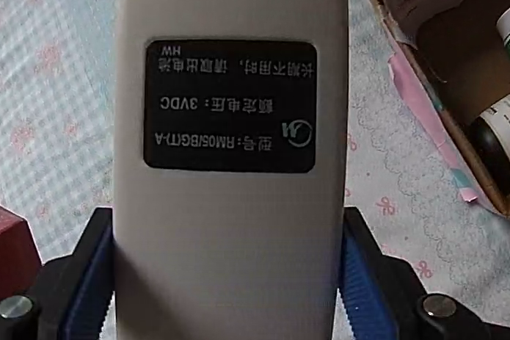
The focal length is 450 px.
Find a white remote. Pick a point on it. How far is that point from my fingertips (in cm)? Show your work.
Where the fingertips would meet: at (227, 230), depth ~ 12.9 cm
White remote: at (232, 32), depth ~ 10.0 cm
Forward = object depth - fingertip depth = 10.0 - 12.9 = -2.9 cm
Right of the fingertips ~ 0.1 cm
Down from the fingertips ~ -5.3 cm
Total distance = sqrt(forward**2 + right**2 + down**2) = sqrt((-2.9)**2 + 0.1**2 + (-5.3)**2) = 6.0 cm
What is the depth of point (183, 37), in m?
0.100
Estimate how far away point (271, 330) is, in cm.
9.9
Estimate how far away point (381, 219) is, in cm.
33.7
